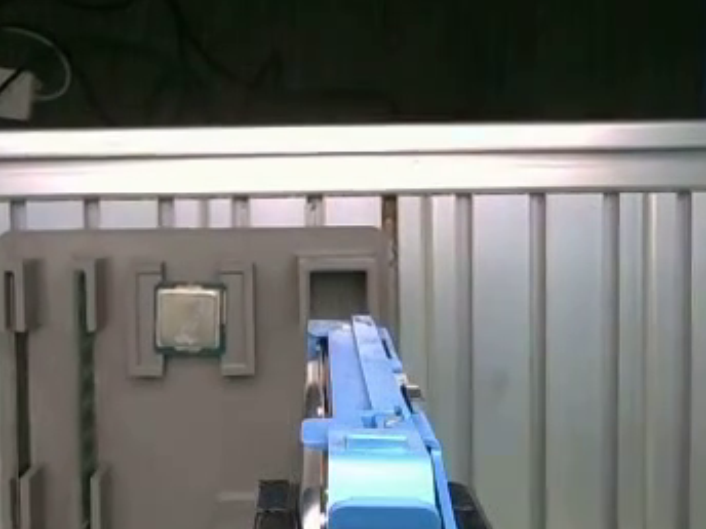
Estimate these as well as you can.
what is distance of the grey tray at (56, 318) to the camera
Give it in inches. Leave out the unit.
16.6
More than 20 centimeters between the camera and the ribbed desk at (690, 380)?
Yes.
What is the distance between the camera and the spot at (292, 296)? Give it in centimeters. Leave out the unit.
42.8
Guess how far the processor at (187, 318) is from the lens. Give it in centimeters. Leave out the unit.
41.5
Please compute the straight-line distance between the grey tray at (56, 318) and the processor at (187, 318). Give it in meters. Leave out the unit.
0.071
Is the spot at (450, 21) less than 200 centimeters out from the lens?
Yes.
